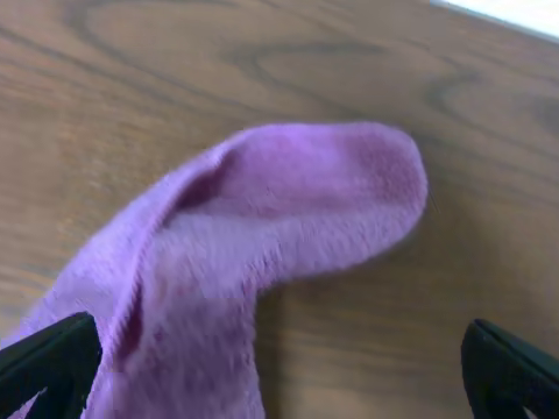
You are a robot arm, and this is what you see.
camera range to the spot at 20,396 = 0.07 m.
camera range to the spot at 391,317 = 0.21 m.
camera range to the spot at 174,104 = 0.22 m.
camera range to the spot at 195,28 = 0.24 m.
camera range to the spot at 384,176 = 0.23 m.
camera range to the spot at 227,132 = 0.22 m.
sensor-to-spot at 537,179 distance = 0.26 m.
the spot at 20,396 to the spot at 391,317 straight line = 0.18 m.
